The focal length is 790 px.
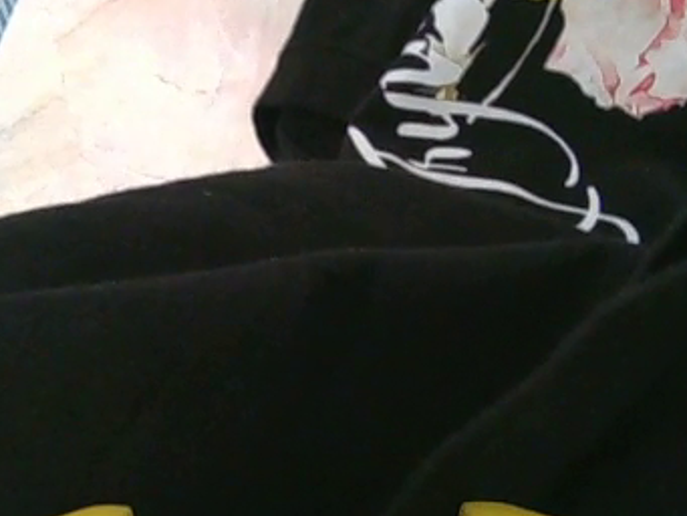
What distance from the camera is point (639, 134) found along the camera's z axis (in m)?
0.228

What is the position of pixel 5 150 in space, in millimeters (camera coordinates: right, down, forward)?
(-240, -76, 542)

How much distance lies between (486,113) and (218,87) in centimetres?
20.3

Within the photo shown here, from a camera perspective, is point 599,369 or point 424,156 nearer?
point 599,369

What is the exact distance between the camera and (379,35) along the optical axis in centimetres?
29.0

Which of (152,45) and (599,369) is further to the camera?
(152,45)

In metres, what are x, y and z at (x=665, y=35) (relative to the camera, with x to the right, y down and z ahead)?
(0.089, -0.062, 0.225)

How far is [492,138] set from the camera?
0.229m

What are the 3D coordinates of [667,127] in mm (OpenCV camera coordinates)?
(89, -36, 224)

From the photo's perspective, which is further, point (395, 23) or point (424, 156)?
point (395, 23)

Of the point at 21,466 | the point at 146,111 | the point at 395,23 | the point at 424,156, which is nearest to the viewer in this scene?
the point at 21,466

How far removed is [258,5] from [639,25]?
0.215 m

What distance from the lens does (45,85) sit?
0.523 meters

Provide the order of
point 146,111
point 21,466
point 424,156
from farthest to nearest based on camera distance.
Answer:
point 146,111, point 424,156, point 21,466

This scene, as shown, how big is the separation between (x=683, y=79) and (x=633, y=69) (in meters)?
0.014

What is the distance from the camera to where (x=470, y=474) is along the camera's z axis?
109 millimetres

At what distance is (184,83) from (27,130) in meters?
0.169

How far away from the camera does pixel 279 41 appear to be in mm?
375

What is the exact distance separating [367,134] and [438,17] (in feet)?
0.134

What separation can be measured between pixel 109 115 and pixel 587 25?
0.309m

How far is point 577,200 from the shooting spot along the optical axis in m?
0.222

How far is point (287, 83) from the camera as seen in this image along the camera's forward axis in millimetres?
320

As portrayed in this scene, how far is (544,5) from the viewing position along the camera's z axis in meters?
0.233
